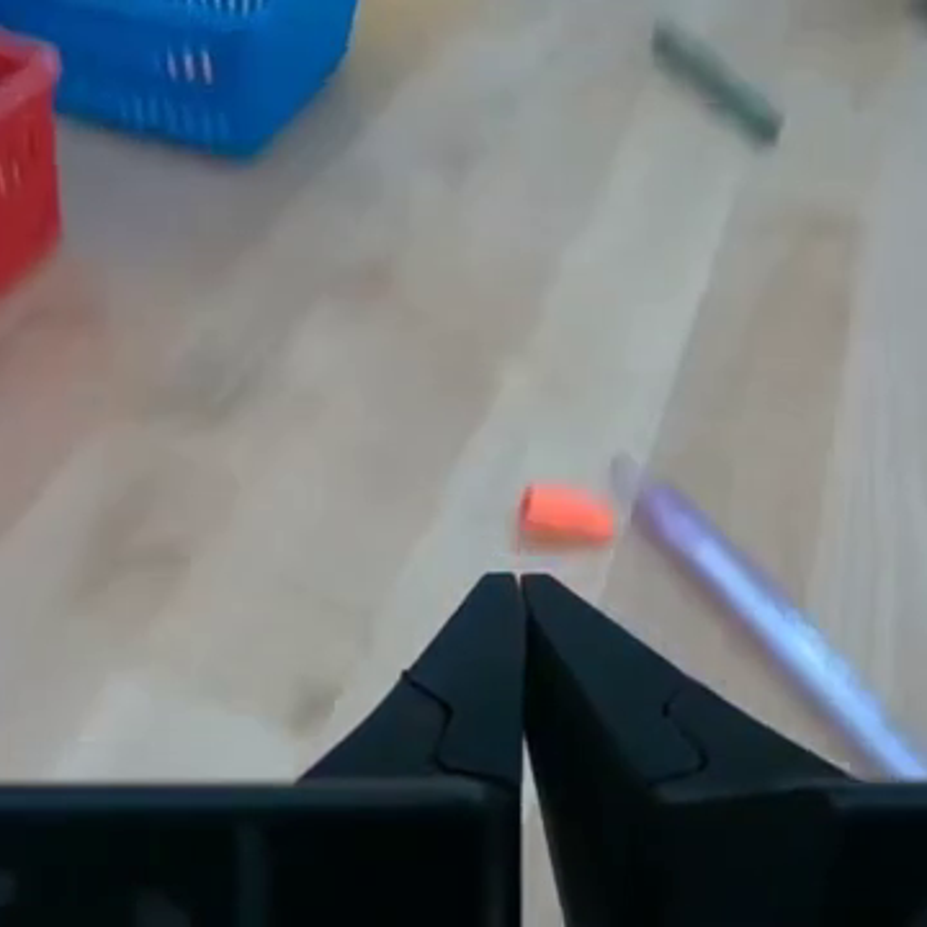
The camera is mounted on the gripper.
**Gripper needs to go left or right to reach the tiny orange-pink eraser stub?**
It's right for the tiny orange-pink eraser stub.

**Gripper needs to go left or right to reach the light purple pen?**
It's right for the light purple pen.

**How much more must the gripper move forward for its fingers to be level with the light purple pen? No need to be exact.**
3 inches.

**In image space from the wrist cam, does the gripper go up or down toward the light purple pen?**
Down, toward the light purple pen.

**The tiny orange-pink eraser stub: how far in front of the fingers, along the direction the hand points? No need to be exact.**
Something like 4 inches.

